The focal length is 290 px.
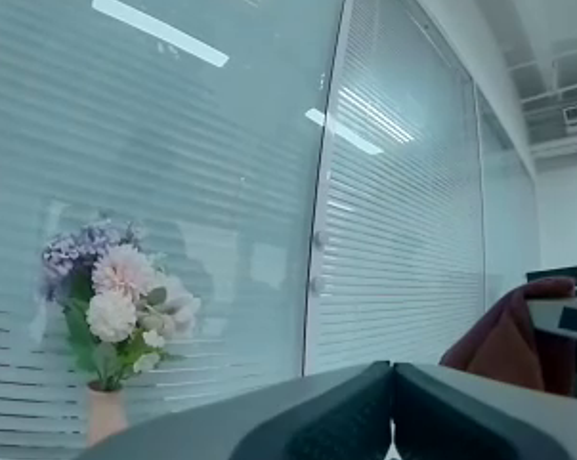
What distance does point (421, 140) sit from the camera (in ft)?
3.104

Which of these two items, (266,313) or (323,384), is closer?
(323,384)

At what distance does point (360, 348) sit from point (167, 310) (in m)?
0.512

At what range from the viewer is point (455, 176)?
1.111 meters

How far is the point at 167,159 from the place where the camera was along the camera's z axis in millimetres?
476

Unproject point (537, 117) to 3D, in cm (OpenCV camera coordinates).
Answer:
(306.6, -149.3, 257.3)

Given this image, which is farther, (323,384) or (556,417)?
(323,384)

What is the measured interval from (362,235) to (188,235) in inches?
16.31

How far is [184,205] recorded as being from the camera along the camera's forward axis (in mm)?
490

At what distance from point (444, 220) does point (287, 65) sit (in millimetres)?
800

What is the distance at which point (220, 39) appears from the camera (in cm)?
52.8

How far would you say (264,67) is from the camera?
0.583 meters

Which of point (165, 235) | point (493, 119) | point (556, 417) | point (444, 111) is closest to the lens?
point (556, 417)

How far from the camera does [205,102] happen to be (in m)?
0.513

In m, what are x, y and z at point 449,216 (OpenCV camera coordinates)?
(0.647, -0.053, 1.039)

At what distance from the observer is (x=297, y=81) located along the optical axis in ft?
2.071

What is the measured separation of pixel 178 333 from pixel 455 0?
7.759ft
